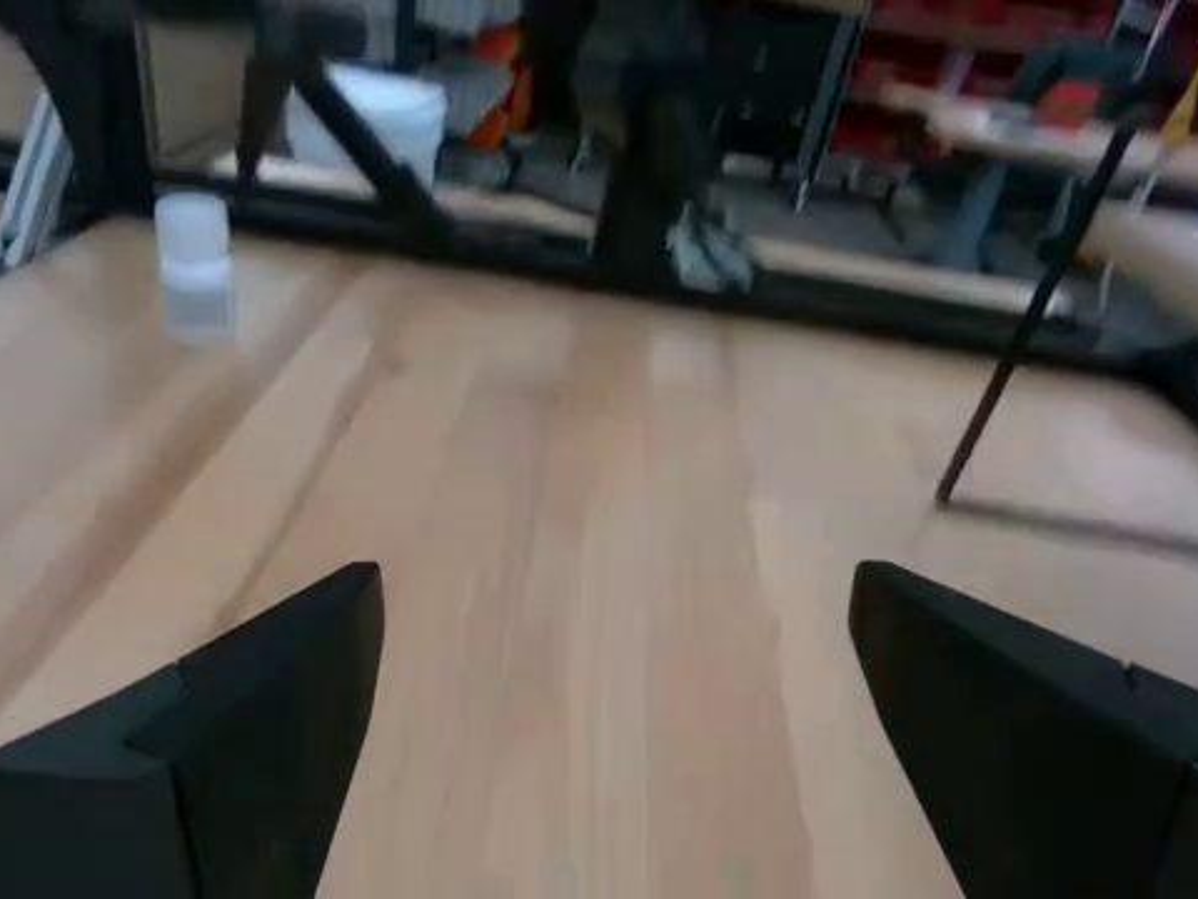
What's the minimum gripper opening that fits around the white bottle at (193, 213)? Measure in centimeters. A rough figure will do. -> About 3 centimeters.
